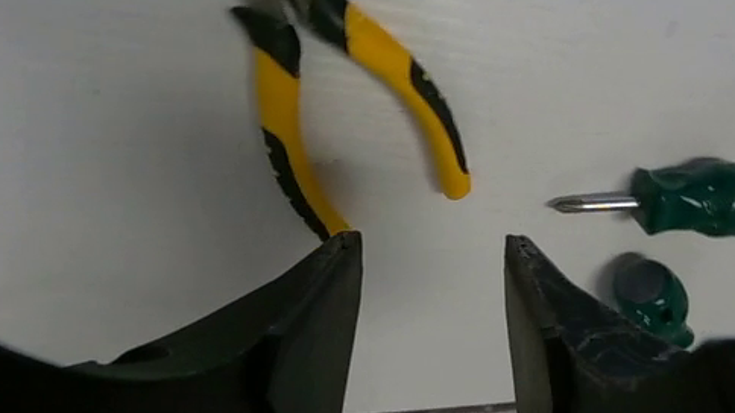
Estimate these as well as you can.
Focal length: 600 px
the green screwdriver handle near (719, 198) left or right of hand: right
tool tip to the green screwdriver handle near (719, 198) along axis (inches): 2.9
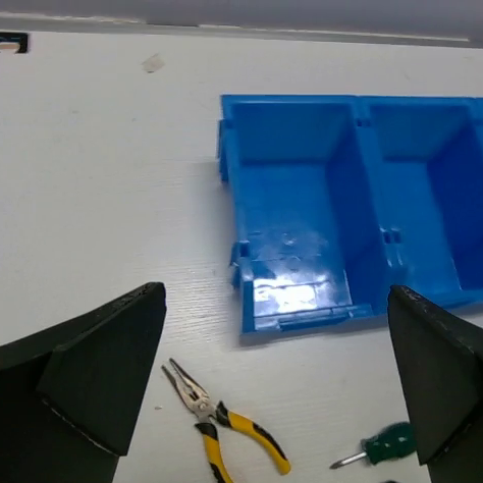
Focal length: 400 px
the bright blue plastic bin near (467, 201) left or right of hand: right
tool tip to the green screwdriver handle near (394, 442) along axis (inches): 0.9
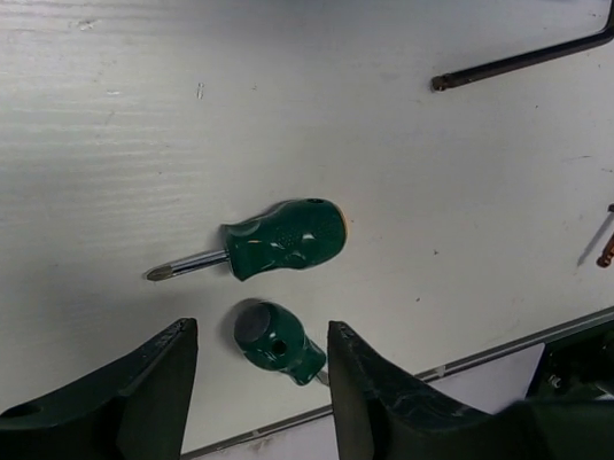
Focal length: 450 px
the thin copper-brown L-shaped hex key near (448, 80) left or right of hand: right
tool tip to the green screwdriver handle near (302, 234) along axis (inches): 2.8
